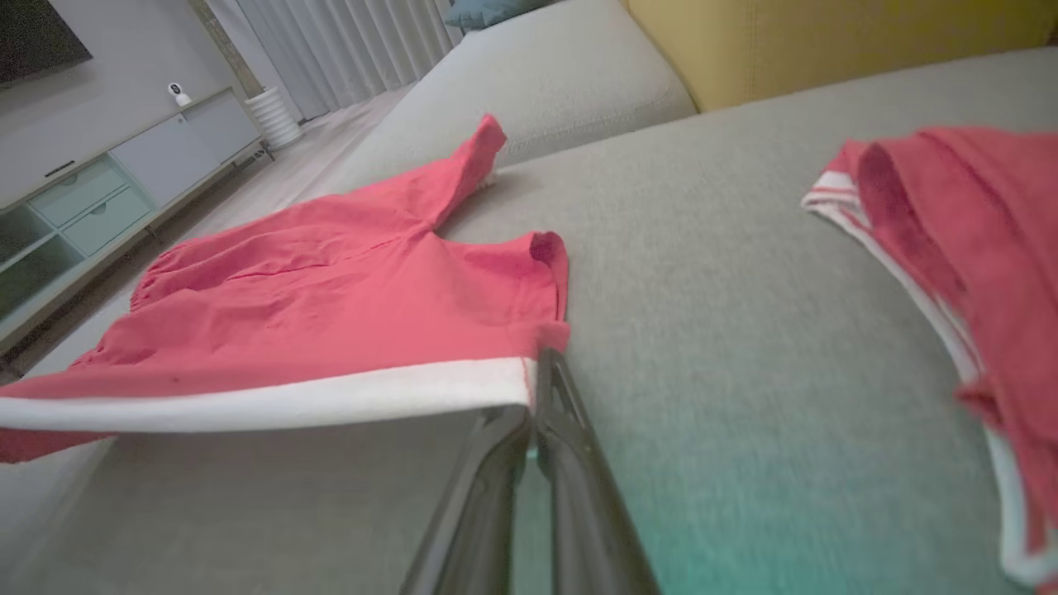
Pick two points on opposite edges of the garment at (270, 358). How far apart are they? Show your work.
True size ≈ 20.5 cm
Opposite edges: (98, 431), (560, 238)
Size in pixels = sqrt((560 - 98)^2 + (431 - 238)^2) = 501 px
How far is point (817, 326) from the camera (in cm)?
14.0
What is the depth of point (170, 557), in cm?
16.1
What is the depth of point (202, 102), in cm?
231.2
